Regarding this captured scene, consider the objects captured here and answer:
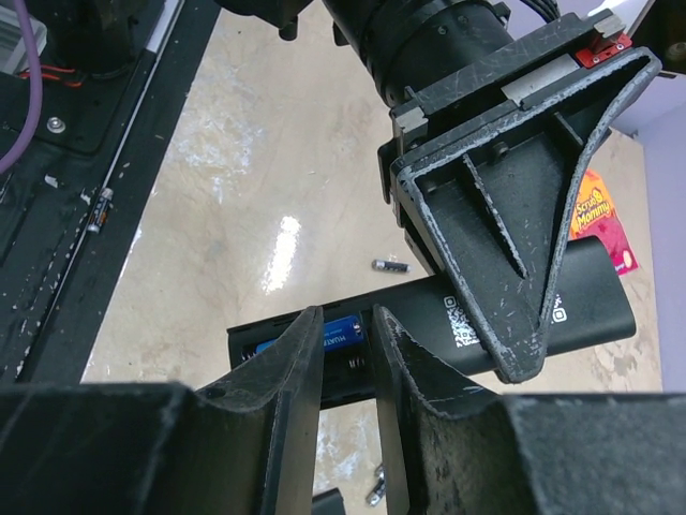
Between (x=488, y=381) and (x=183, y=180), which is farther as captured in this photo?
(x=488, y=381)

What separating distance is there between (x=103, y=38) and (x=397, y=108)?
1.088 feet

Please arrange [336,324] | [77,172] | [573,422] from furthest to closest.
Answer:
[77,172]
[336,324]
[573,422]

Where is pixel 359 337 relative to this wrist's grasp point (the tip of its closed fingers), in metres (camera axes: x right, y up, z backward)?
(0.004, -0.009, -0.005)

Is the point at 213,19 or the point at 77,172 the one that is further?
the point at 213,19

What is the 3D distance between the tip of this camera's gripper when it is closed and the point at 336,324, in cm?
0.8

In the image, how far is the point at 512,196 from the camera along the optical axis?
151 millimetres

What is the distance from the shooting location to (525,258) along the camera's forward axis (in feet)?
0.480

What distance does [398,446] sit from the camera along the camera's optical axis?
83mm

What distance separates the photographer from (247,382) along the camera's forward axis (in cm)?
8.0

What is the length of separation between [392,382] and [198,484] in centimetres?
5.3

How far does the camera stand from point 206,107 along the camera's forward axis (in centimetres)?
43.0

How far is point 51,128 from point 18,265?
120mm

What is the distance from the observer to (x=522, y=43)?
0.144m

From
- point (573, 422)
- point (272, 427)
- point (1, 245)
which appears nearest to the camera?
point (573, 422)

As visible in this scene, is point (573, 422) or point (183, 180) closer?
point (573, 422)

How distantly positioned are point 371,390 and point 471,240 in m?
0.065

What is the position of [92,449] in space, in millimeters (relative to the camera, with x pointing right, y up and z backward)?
(-19, -14, -31)

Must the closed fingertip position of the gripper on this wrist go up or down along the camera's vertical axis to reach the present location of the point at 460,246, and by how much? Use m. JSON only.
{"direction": "up", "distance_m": 0.024}

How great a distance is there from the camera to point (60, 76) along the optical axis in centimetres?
36.9

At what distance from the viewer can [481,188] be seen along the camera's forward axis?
0.472 ft

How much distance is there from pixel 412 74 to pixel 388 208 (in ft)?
1.042

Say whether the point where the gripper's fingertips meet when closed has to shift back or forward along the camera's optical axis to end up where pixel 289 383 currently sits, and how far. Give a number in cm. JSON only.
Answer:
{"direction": "back", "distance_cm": 6.8}

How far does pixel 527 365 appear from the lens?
5.48 inches

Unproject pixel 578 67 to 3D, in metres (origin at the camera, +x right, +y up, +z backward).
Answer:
(0.080, 0.070, -0.148)

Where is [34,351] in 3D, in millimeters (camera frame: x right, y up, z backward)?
(-247, -68, -324)

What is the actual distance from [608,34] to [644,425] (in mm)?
156
